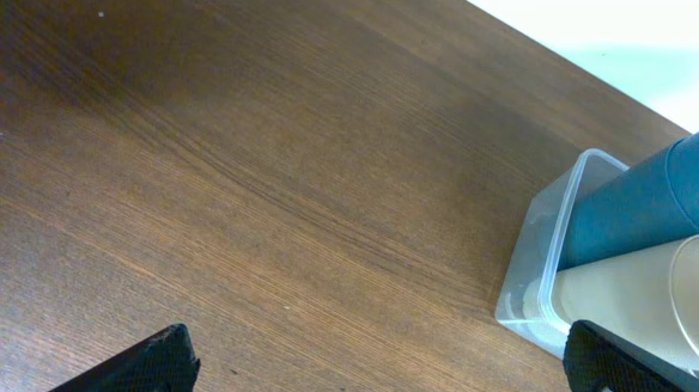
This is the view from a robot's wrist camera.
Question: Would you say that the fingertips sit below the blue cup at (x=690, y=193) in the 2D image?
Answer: Yes.

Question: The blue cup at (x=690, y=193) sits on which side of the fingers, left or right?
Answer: From what I can see, right.

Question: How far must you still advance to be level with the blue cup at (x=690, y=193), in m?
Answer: The blue cup at (x=690, y=193) is 0.173 m ahead.

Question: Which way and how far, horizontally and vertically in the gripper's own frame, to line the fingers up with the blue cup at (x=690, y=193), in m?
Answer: Move the gripper 0.213 m to the right and 0.037 m down.

